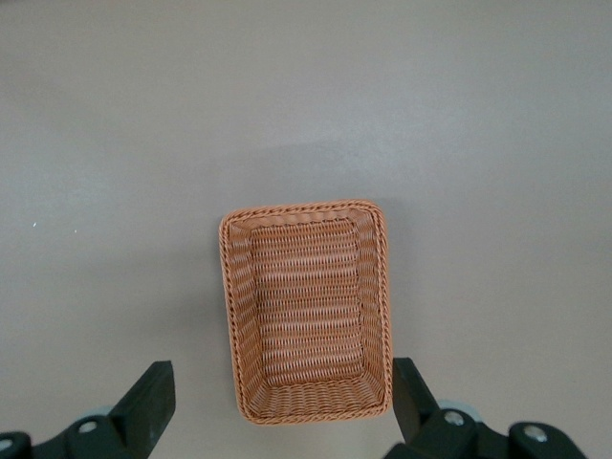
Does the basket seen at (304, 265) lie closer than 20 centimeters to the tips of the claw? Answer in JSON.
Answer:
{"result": false}
